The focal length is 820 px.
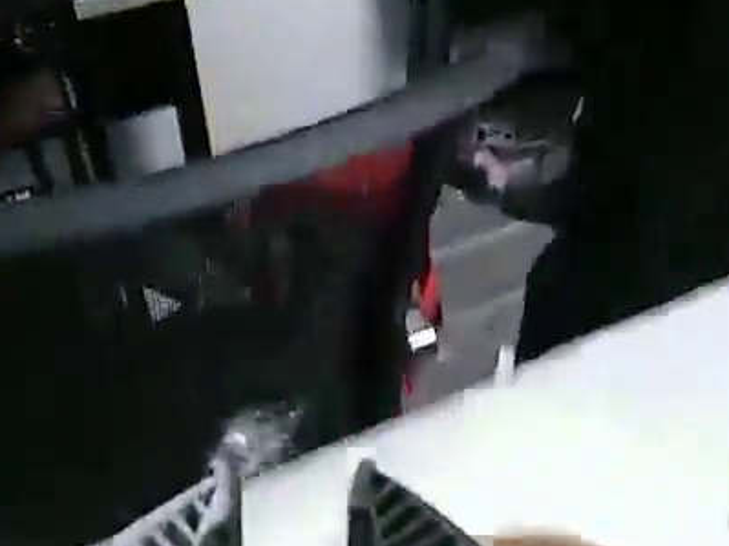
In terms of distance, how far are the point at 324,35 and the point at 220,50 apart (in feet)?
0.96

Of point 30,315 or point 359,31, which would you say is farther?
point 359,31

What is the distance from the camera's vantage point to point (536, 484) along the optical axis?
1.542ft

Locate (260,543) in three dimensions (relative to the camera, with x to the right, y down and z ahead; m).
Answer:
(-0.057, 0.148, 0.441)

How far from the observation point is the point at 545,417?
0.51 metres

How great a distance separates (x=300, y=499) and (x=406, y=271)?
0.720ft

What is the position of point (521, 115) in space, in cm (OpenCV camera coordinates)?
(45.9, -46.0, 253.7)

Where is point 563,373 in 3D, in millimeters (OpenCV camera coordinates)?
(129, 66, 547)

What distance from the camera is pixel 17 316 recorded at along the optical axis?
1.432ft

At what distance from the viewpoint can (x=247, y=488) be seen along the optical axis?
473mm

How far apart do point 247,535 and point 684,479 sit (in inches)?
9.61

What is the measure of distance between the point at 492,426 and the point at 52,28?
86.5 centimetres

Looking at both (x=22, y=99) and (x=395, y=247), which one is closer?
(x=395, y=247)

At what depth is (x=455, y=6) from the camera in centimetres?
225.2

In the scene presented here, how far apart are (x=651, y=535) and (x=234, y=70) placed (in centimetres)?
189.8

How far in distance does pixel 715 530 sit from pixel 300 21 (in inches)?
76.29

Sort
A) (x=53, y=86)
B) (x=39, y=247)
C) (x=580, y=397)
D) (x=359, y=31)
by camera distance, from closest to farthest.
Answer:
(x=39, y=247), (x=580, y=397), (x=53, y=86), (x=359, y=31)

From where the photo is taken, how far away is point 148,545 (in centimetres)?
10.4

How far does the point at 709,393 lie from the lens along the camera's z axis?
52.6cm

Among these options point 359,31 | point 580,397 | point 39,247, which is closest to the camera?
point 39,247

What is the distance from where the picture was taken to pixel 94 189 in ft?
1.24

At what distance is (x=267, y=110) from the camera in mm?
2253
